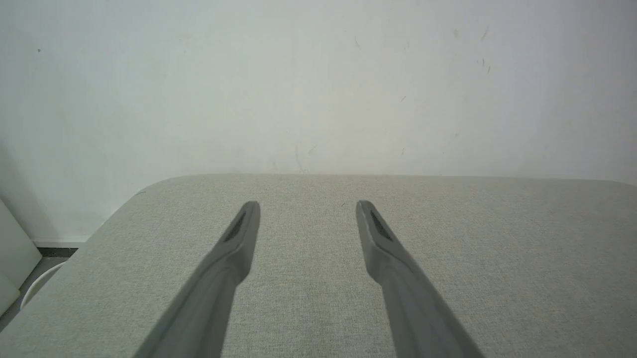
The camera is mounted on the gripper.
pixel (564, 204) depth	13.9in
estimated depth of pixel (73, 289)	9.5in
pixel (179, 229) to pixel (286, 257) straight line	6.0in
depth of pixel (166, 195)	15.9in
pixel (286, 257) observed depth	10.8in
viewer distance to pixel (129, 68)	19.5in
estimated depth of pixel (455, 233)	11.8in
